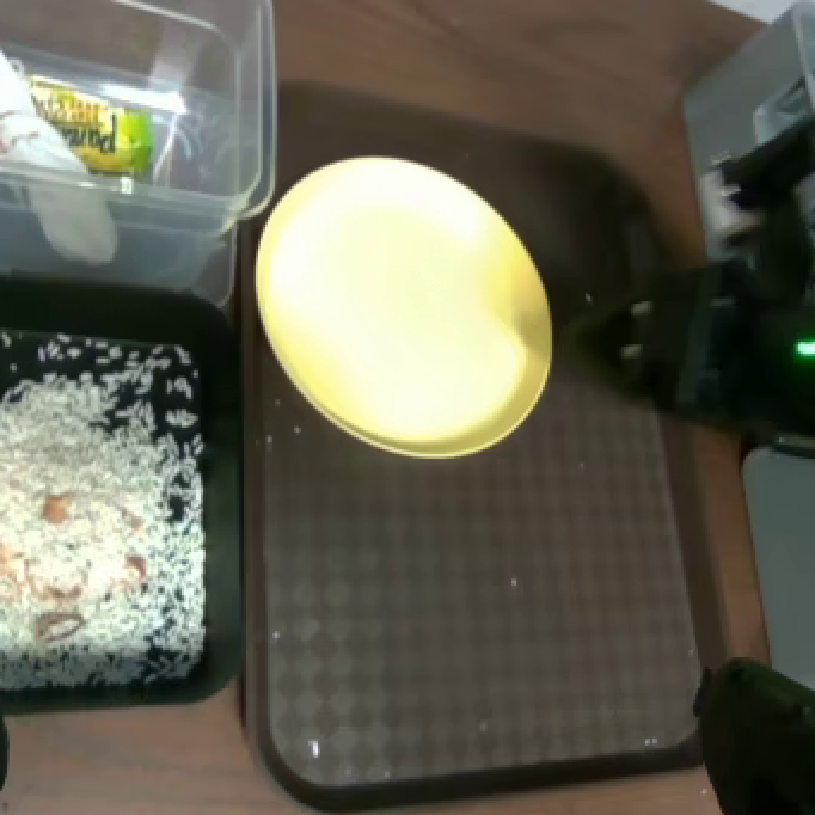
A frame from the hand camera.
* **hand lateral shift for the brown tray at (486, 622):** 7.7 cm right
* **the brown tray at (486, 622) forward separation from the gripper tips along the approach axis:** 26.3 cm
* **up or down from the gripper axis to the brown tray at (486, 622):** down
